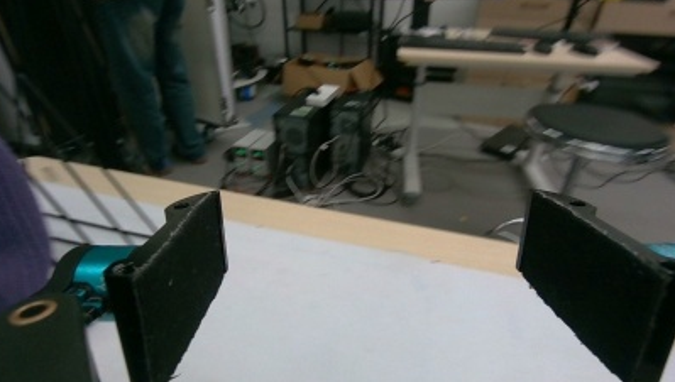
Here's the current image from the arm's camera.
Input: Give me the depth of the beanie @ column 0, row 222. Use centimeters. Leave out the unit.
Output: 24.6
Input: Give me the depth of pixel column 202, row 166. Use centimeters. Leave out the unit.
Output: 191.1
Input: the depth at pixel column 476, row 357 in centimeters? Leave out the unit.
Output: 28.9
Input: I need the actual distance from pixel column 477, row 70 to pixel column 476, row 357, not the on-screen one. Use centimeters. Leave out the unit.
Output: 230.3
